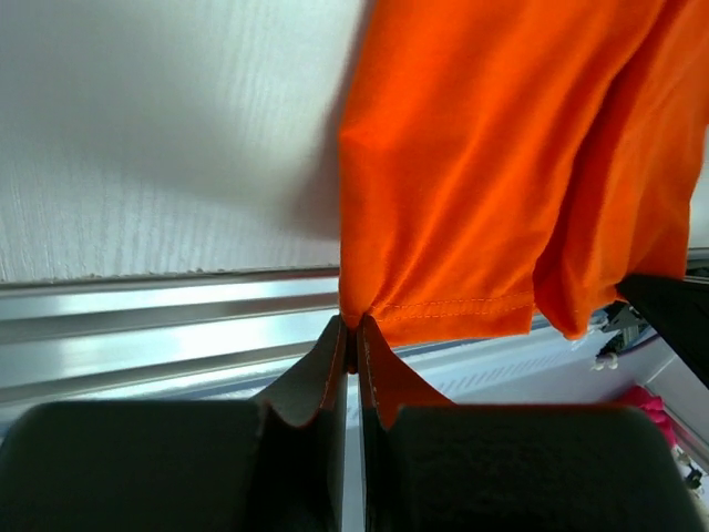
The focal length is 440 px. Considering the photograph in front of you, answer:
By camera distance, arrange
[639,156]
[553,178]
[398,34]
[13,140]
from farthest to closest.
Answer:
[639,156]
[553,178]
[398,34]
[13,140]

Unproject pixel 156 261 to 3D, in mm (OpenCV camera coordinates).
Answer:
(-62, -4, 135)

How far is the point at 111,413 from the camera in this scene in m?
0.033

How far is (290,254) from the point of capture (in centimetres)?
15.9

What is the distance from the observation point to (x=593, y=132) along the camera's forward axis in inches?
7.21

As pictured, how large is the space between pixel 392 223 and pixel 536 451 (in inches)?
4.75

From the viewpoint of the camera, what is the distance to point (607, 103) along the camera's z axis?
17.7 centimetres

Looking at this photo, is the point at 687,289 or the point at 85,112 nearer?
the point at 85,112

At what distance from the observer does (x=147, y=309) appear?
0.471 feet

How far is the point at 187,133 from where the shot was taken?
0.114 meters

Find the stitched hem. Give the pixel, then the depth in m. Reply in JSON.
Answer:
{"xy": [454, 310], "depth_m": 0.180}

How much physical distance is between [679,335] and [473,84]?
0.189 metres

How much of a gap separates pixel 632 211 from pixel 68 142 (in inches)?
9.36

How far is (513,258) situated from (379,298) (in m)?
0.068

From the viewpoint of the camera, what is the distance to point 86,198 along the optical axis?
0.113 metres

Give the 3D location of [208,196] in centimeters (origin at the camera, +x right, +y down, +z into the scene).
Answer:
(-4.4, -2.3, 12.9)

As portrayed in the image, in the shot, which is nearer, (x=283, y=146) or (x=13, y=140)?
(x=13, y=140)

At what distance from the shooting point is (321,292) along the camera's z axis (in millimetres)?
178
